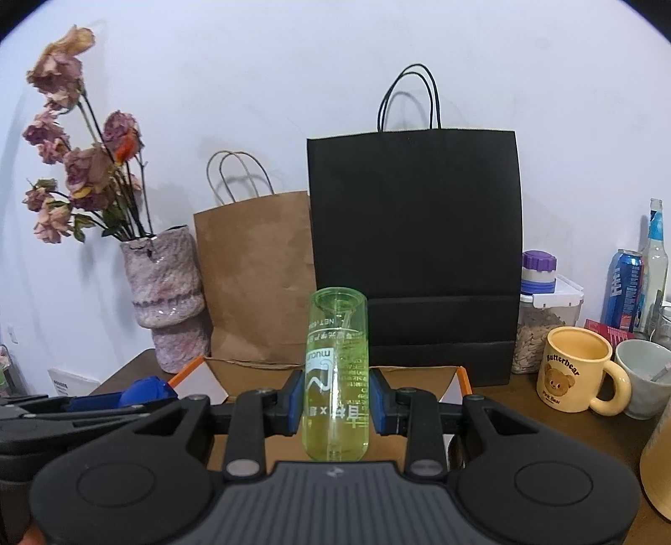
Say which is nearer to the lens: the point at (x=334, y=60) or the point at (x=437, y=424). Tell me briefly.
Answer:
The point at (x=437, y=424), by the look of it.
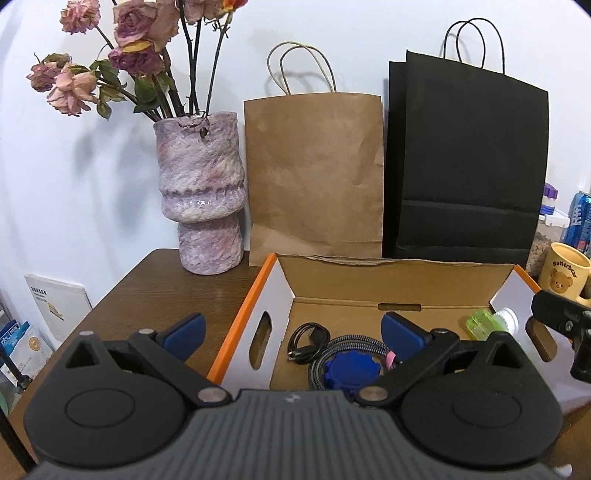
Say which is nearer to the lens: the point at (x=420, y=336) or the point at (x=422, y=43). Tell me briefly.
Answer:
The point at (x=420, y=336), by the look of it.
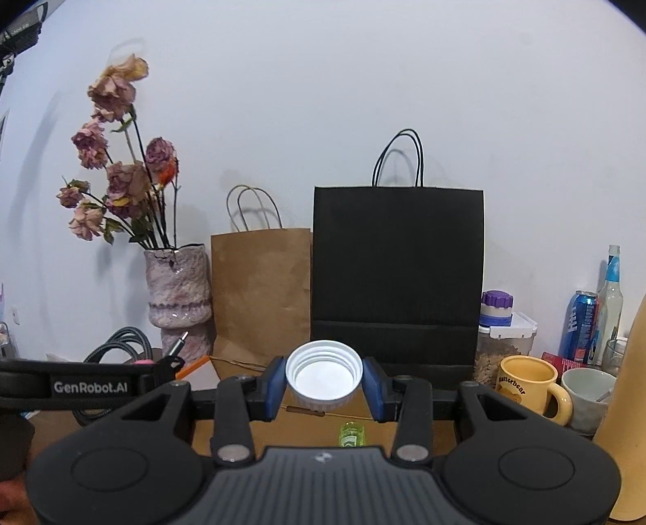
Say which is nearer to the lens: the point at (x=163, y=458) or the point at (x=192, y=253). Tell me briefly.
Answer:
The point at (x=163, y=458), by the look of it.
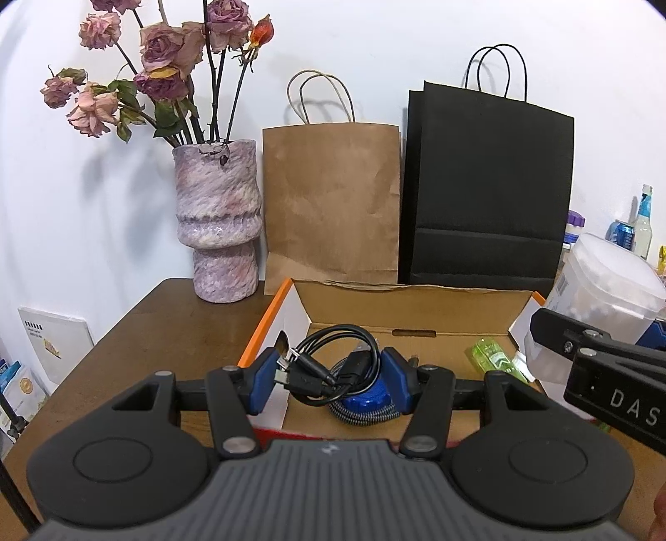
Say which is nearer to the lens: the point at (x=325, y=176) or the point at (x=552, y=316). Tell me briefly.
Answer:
The point at (x=552, y=316), by the look of it.
